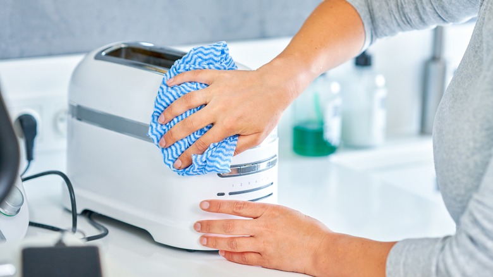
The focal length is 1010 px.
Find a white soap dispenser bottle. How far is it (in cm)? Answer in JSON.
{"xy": [364, 105], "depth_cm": 169.8}
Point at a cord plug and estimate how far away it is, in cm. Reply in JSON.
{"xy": [28, 133], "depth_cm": 144.5}
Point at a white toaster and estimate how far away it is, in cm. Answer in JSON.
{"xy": [136, 160], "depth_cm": 124.9}
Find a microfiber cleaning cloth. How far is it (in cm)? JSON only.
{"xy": [172, 93], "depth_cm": 118.8}
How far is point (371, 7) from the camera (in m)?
1.36
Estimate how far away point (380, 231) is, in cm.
138.2
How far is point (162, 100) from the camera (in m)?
1.19
